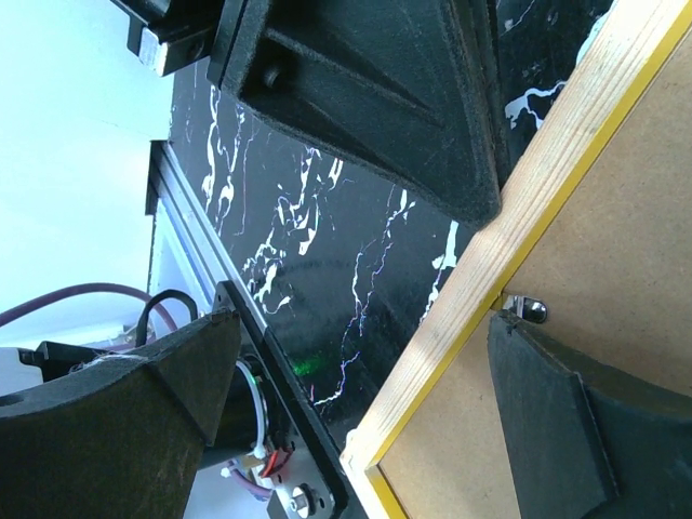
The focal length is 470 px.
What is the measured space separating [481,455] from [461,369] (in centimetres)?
3.1

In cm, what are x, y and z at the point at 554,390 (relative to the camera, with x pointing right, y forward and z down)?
(4.2, 9.0, 2.6)

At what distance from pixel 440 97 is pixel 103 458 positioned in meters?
0.103

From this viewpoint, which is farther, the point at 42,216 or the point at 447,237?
the point at 42,216

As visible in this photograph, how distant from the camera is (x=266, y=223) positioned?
0.314m

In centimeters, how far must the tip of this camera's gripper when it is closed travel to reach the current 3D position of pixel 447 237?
5.5

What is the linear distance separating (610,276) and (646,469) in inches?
2.82

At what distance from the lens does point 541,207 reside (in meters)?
0.126

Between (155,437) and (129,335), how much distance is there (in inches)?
23.86

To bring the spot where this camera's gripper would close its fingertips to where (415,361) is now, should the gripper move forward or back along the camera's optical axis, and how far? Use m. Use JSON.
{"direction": "forward", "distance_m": 0.026}

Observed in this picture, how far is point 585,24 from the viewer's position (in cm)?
12.9

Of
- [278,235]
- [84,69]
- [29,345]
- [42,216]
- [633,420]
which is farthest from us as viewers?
[29,345]

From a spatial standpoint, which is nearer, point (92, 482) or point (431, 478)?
point (92, 482)

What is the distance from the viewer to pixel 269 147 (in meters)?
0.300

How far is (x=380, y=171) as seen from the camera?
0.443 ft

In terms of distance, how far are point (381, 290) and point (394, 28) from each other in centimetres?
13.0

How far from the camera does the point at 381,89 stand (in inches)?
4.62

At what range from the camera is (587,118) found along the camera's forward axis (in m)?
0.112

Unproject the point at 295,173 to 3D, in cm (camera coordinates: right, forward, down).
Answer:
(-2.8, 27.5, -5.0)

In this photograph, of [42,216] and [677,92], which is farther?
[42,216]

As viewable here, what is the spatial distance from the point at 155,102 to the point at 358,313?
1.178 ft

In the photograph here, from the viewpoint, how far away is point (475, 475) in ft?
0.539

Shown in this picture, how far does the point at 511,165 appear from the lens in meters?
0.152

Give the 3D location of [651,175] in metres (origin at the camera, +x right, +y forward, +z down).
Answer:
(0.075, 0.108, -0.021)

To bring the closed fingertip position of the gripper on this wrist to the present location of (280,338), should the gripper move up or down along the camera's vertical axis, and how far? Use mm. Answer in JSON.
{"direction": "down", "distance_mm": 33}

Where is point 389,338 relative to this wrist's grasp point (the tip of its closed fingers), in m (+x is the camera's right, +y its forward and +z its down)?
(0.016, 0.066, 0.018)

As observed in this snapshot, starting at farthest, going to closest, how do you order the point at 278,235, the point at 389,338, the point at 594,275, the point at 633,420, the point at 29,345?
1. the point at 29,345
2. the point at 278,235
3. the point at 389,338
4. the point at 594,275
5. the point at 633,420
